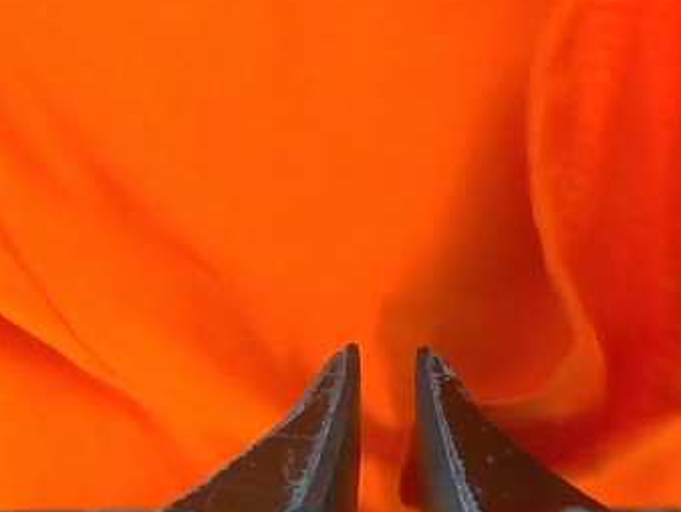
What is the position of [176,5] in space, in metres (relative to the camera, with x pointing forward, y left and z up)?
(0.169, 0.034, 0.053)

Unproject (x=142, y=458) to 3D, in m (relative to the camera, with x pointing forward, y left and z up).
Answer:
(0.184, 0.045, -0.047)

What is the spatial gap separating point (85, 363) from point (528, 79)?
11.4cm

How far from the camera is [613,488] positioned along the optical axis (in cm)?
15.1

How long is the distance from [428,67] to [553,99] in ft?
0.09

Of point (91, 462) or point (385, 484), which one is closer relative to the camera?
point (385, 484)

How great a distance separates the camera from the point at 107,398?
0.599 feet

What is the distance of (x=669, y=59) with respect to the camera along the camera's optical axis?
0.15 m

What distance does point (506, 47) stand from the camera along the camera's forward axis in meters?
0.16

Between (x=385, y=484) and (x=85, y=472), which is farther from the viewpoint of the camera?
(x=85, y=472)

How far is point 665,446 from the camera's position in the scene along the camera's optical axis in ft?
0.49

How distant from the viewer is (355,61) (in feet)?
0.53

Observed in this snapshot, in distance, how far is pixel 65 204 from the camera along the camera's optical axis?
0.18 meters

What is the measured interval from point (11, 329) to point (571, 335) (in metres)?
0.12

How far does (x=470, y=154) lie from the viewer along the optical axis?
159mm

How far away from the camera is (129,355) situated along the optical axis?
17.6cm

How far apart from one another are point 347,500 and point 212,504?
3.7cm

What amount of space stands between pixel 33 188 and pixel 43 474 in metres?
0.07

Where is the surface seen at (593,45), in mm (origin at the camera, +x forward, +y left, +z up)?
(150, -49, 41)

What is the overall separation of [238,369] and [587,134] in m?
0.09
